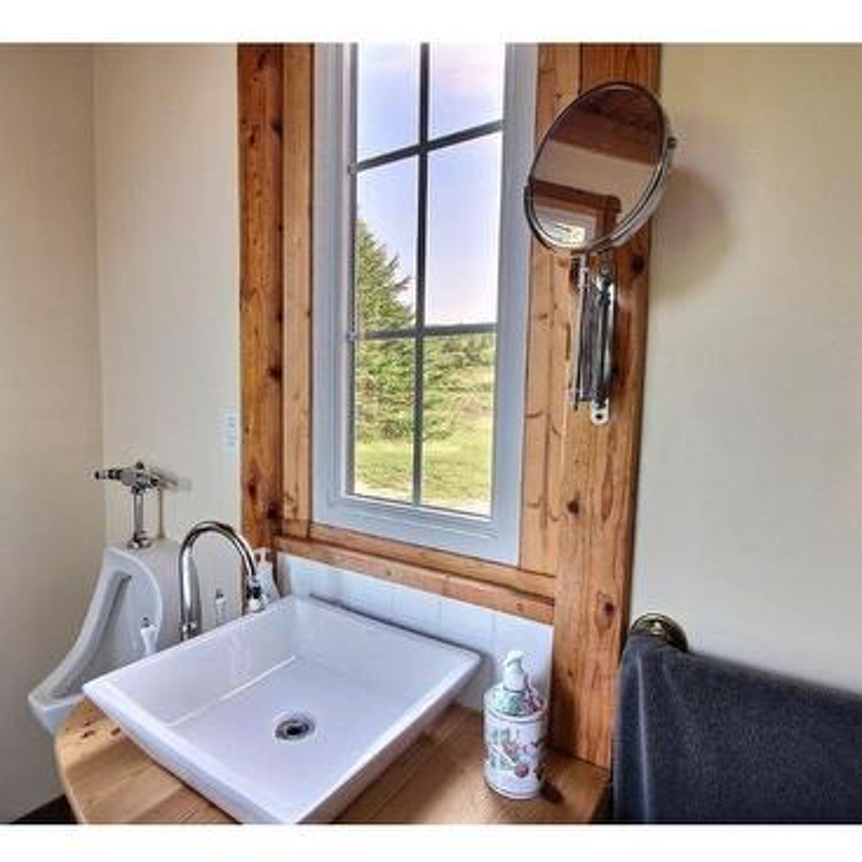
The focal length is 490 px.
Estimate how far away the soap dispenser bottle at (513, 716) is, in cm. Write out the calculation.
Endpoints: (513, 650), (513, 800)
True size ≈ 20.5 cm
Size in pixels = 800 − 650 = 150 px
Distance = focal length × true size ÷ size in pixels = 490 × 20.5 ÷ 150 = 67.0 cm
